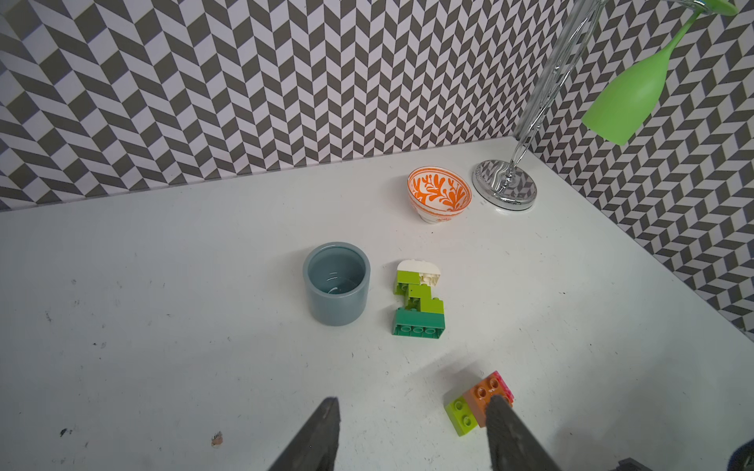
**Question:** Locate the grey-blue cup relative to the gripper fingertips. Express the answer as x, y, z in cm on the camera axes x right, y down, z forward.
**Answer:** (-8.4, -3.4, 25.4)

